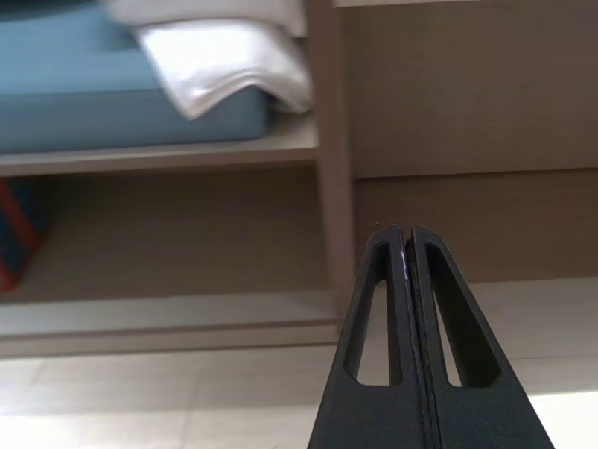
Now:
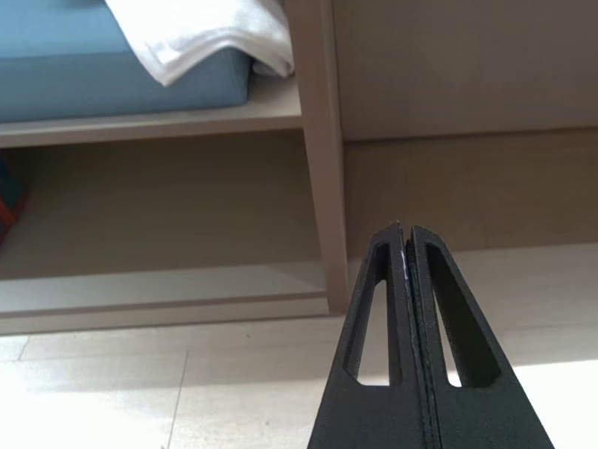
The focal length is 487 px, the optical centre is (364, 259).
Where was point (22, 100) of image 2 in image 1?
[61, 131]
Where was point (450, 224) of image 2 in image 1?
[456, 258]
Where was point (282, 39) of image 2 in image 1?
[302, 79]
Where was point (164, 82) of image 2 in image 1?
[190, 116]
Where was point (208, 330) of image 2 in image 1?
[219, 355]
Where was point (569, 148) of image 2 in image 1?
[571, 187]
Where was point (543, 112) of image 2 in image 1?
[545, 154]
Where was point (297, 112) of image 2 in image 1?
[312, 144]
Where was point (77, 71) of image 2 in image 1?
[112, 105]
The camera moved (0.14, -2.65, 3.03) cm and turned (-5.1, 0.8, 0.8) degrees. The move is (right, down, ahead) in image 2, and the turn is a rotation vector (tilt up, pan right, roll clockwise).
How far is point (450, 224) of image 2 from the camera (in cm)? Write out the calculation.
In image 1: (456, 258)
Lens distortion: small
Corrected for the turn = (456, 258) rotated by (5.1, -0.8, -0.8) degrees = (449, 213)
Shift in y = 213 - 224 = -11 px
Pixels from centre = 213 - 259 = -46 px
Depth = (focal length * move down - pixels from centre * move ahead) / shift = (487 * (-2.65) - (-46) * 3.03) / (-11) = (-1290.55 - (-139.38)) / (-11) = -1151.17 / (-11) = 104.7 cm
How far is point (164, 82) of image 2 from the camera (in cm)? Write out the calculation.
In image 1: (190, 116)
Lens distortion: small
Corrected for the turn = (190, 116) rotated by (5.1, -0.8, -0.8) degrees = (174, 69)
Shift in y = 69 - 82 = -13 px
Pixels from centre = 69 - 259 = -190 px
Depth = (focal length * move down - pixels from centre * move ahead) / shift = (487 * (-2.65) - (-190) * 3.03) / (-13) = (-1290.55 - (-575.7)) / (-13) = -714.85 / (-13) = 55.0 cm
